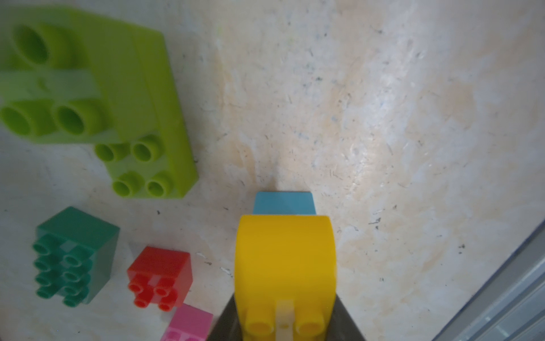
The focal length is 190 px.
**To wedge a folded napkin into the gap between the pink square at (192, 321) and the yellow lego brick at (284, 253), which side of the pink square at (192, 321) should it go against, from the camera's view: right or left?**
Right

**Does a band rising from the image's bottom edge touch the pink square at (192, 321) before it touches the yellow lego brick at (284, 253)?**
Yes

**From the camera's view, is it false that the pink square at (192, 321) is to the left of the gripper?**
No

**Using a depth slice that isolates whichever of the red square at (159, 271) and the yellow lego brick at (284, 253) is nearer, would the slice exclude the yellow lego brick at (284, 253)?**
No

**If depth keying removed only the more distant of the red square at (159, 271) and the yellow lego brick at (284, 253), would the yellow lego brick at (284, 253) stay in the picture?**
Yes

